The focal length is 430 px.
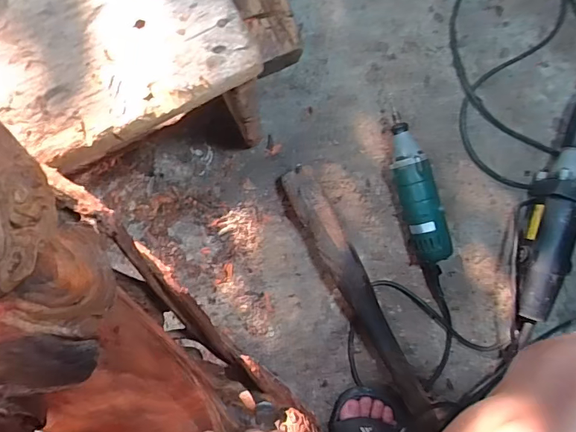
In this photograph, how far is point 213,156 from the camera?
60.3cm

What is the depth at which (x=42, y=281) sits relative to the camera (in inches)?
9.55

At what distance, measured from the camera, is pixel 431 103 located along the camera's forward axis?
0.609 metres

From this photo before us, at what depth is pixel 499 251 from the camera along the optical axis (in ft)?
2.030

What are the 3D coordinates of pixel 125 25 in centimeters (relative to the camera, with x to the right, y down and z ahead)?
(-11.5, -13.5, 30.5)

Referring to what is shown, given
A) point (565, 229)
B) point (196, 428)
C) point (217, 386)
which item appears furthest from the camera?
point (565, 229)

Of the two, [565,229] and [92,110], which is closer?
[92,110]

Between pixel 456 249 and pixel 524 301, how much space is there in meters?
0.116

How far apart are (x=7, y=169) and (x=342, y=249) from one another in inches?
15.99

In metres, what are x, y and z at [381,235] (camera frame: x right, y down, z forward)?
(0.137, 0.029, 0.621)

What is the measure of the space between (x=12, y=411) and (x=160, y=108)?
0.666ft

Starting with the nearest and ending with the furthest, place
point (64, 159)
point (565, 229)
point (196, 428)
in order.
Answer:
point (64, 159), point (196, 428), point (565, 229)

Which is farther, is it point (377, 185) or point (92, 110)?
point (377, 185)

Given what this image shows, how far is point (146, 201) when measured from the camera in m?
0.604

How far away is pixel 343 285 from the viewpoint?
0.573 metres

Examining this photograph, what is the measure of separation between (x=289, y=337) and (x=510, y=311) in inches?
12.70

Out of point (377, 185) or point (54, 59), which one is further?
point (377, 185)

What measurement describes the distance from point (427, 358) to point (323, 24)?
51.1 cm

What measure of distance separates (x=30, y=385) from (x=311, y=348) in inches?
18.50

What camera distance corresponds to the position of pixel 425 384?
2.083 ft

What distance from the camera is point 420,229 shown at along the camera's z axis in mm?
578

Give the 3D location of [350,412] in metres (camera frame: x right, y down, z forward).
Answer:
(0.087, 0.271, 0.586)

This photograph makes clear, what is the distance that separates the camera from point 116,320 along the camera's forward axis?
0.967 ft
